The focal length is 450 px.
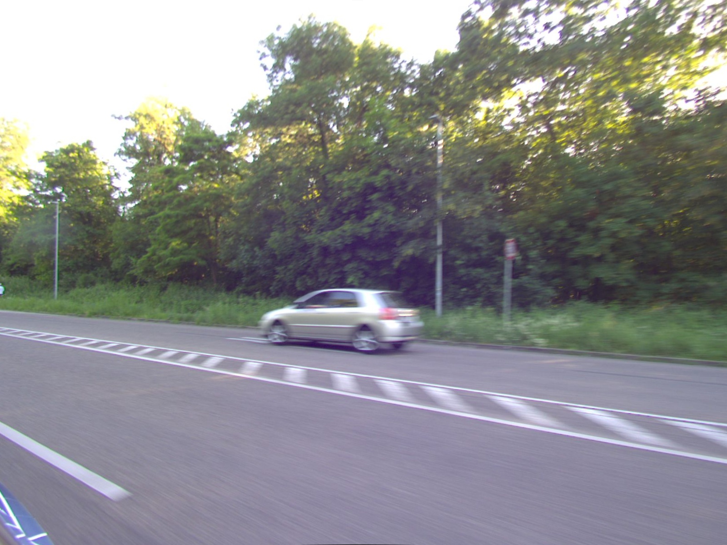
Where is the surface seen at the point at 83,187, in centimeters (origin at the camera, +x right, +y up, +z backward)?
(-2834, 834, -4563)

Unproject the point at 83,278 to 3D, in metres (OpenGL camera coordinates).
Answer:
(-24.60, -0.52, -39.66)

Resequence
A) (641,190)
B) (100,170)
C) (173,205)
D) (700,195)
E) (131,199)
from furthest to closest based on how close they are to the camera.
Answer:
(100,170) > (131,199) > (173,205) > (641,190) > (700,195)

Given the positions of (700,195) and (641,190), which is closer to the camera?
(700,195)

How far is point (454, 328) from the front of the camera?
1018cm

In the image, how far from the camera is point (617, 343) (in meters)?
11.3

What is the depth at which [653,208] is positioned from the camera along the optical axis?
1671 cm

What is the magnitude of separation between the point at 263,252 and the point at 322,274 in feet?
13.2

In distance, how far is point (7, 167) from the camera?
55735 mm

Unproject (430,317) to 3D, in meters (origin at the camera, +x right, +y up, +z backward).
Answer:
(1.41, -0.92, -9.49)

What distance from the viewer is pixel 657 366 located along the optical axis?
9.31 m

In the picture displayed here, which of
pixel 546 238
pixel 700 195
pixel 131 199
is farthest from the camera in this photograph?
pixel 131 199

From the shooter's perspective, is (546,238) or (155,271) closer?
(546,238)

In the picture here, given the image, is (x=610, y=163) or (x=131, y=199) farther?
(x=131, y=199)

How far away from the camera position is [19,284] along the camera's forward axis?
151ft

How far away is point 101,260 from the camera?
47719 mm

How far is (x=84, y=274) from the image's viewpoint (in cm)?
4300

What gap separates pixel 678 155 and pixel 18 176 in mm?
58084

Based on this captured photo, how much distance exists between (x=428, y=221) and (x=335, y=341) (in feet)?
32.7

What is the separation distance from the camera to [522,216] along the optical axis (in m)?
18.3

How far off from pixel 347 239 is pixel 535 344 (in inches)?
409

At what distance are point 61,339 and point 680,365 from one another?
48.2ft

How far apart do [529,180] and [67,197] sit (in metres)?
42.4
